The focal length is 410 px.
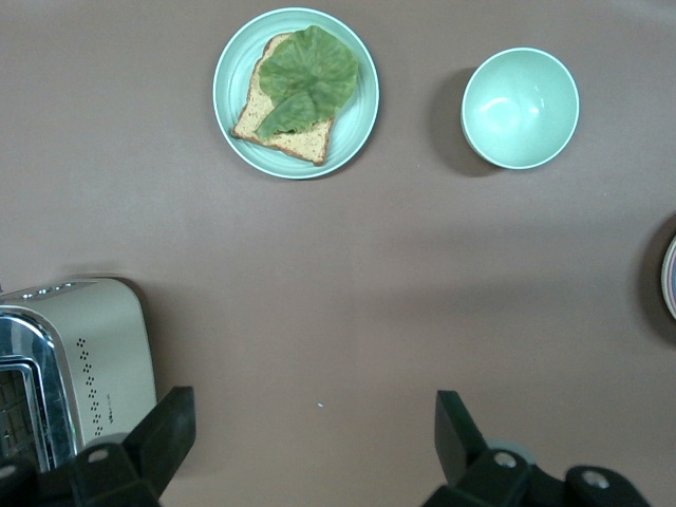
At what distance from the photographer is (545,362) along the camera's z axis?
1.827 feet

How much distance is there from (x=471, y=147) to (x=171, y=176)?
37.5 cm

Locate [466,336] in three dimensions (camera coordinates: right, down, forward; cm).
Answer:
(16.8, 10.6, 55.1)

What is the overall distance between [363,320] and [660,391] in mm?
426

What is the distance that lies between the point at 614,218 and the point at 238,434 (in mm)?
584

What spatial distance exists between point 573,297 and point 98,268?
0.631 metres

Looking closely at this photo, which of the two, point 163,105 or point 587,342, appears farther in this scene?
point 587,342

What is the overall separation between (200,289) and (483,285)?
0.374m

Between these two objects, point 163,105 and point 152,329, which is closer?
point 163,105

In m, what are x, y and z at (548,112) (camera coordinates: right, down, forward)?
(0.250, -0.176, 0.490)

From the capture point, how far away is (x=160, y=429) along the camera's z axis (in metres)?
0.122

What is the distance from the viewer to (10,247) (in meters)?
0.529

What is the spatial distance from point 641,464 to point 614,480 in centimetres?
64.9

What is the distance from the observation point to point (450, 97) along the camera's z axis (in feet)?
1.685

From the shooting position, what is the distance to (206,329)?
545 millimetres

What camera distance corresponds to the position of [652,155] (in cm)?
52.5

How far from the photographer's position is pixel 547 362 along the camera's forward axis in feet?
1.827

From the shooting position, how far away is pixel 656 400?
56.5 centimetres

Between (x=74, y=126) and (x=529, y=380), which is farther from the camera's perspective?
(x=529, y=380)

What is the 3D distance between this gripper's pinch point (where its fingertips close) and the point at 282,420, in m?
0.434

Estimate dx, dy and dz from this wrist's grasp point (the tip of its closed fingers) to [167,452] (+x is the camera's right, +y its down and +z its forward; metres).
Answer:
(-0.044, -0.001, -0.037)

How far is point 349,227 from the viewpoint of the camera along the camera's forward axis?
532 mm

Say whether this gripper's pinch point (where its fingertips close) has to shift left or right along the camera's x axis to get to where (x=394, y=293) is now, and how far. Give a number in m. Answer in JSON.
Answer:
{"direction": "right", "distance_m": 0.081}

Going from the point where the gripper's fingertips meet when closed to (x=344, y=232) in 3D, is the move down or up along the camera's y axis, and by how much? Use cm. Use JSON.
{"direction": "up", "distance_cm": 9.5}

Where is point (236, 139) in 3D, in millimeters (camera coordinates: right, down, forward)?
(-129, -145, 500)
